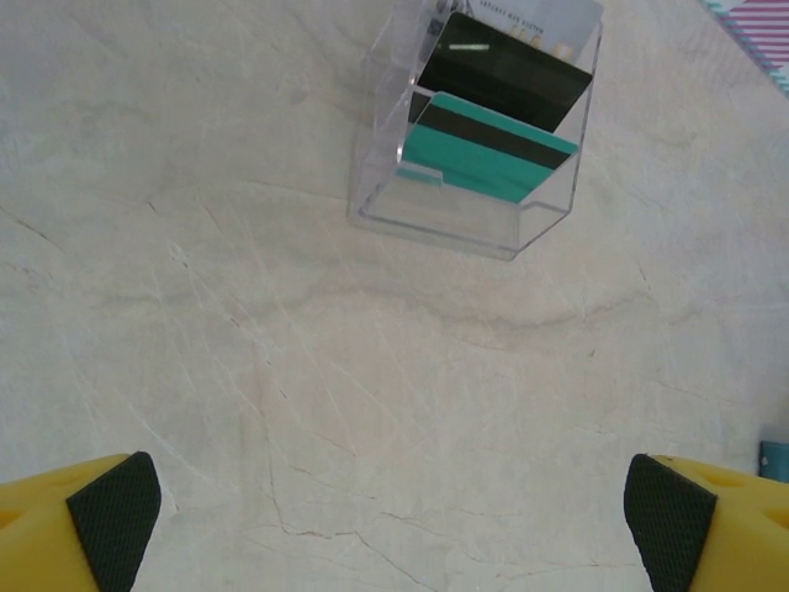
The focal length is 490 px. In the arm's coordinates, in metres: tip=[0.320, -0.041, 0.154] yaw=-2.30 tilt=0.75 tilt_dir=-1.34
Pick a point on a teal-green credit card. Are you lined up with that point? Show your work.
Teal-green credit card: pixel (487, 154)
Where the gripper would land, going straight down: (242, 417)
Offset right in the picture ≈ 0.106 m
Offset up in the picture ≈ 0.126 m
Picture right, in the arm's axes = (cos(yaw), sin(yaw)) = (cos(-2.30), sin(-2.30)) = (-0.666, -0.746)
Picture up, in the arm's axes = (-sin(yaw), cos(yaw)) = (0.746, -0.666)
Move = offset right · picture right + offset up · picture up = 0.106 · (-0.666, -0.746) + 0.126 · (0.746, -0.666) = (0.023, -0.163) m
Goal = tip + move = (0.320, -0.041) + (0.023, -0.163) = (0.343, -0.204) m
Distance to move = √(0.023² + (-0.163)²) = 0.165 m
Lined up (within 0.02 m)? 0.165 ≥ 0.02, so no
